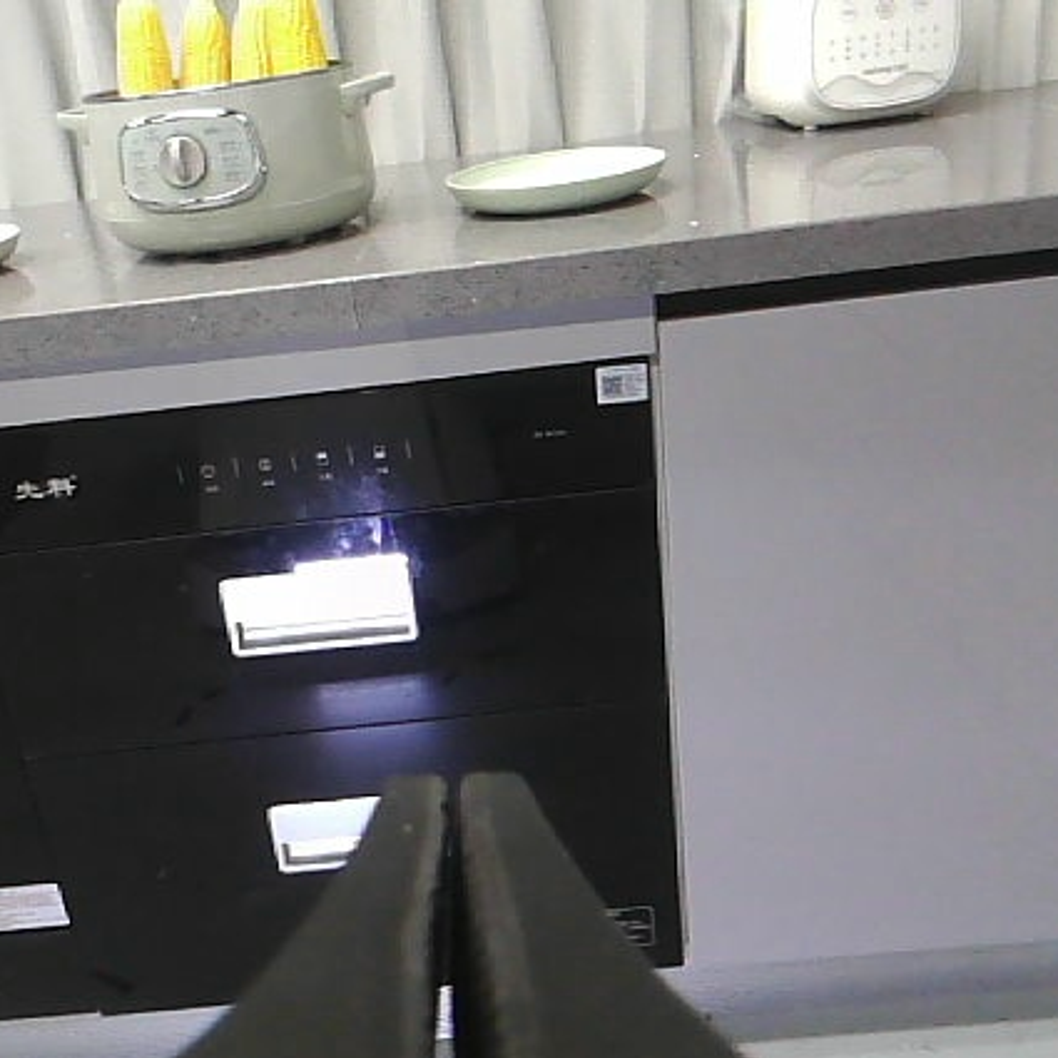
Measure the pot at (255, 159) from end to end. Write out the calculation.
True size ≈ 25.6 cm
Edge pixels: (88, 180), (370, 146)
Apparent size = √((370 − 88)² + (180 − 146)²) = 284 px
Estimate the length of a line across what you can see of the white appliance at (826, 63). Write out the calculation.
True size ≈ 22.0 cm
Edge pixels: (745, 63), (957, 63)
Apparent size = 957 − 745 = 212 px
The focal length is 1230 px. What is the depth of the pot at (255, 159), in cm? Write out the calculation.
Distance from the camera = focal length × true size ÷ apparent size = 1230 × 25.6 ÷ 284 = 110.9 cm
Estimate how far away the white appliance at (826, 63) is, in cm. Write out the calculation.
Distance from the camera = focal length × true size ÷ apparent size = 1230 × 22.0 ÷ 212 = 127.6 cm
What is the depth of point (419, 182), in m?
1.39
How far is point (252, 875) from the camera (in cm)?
122.3
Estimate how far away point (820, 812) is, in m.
1.19
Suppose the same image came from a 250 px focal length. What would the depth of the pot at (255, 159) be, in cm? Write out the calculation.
Distance from the camera = focal length × true size ÷ apparent size = 250 × 25.6 ÷ 284 = 22.5 cm
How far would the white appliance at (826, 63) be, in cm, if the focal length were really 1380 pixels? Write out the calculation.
Distance from the camera = focal length × true size ÷ apparent size = 1380 × 22.0 ÷ 212 = 143.2 cm
